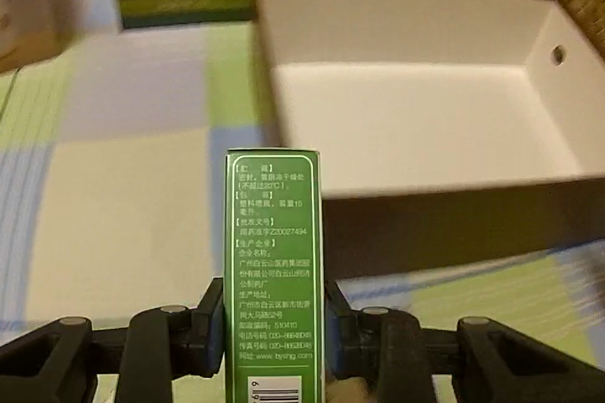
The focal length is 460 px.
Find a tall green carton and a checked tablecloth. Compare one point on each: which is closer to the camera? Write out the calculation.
Tall green carton: at (274, 244), depth ≈ 12.8 cm
Checked tablecloth: at (73, 170), depth ≈ 36.7 cm
Depths: 12.8 < 36.7
Answer: tall green carton
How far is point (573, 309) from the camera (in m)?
0.317
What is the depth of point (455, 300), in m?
0.322
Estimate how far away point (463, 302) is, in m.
0.322
